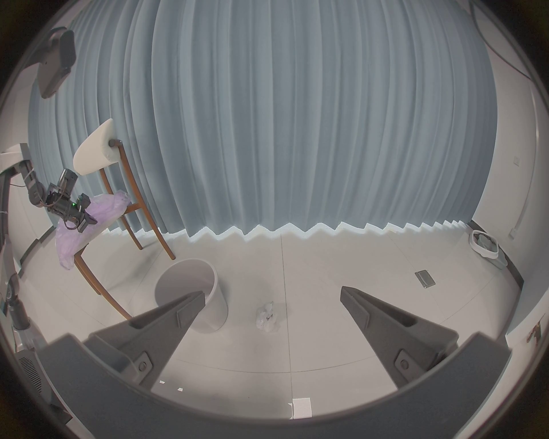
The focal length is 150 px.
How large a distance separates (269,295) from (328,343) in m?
0.316

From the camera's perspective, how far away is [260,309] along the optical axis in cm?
53.5

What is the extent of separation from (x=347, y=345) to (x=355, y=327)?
84 millimetres

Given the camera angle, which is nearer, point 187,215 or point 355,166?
point 355,166

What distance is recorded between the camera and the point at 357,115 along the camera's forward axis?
0.567 m

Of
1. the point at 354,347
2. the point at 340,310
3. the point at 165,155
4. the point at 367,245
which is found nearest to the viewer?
the point at 354,347

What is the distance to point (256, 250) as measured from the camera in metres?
0.858

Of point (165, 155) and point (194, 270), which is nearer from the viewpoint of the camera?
point (194, 270)

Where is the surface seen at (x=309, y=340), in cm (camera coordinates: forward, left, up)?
(44.6, -13.3, -44.3)

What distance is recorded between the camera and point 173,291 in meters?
0.461

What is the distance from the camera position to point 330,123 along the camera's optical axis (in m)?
0.633

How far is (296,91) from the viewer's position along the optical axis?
0.568m

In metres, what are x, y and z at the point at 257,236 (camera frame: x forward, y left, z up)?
(0.966, 0.104, -0.100)

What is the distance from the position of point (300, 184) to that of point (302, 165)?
0.108 metres

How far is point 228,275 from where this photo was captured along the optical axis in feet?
2.321

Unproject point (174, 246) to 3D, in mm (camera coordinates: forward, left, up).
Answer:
(883, 676, -172)

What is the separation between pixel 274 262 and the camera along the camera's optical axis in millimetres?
778

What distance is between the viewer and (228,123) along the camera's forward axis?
0.596 m

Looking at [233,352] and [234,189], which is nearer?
[233,352]

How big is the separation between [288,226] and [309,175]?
420mm

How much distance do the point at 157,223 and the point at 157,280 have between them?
2.266 ft

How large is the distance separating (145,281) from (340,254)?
1.132m

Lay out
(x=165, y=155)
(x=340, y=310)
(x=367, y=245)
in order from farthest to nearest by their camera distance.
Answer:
(x=367, y=245)
(x=165, y=155)
(x=340, y=310)
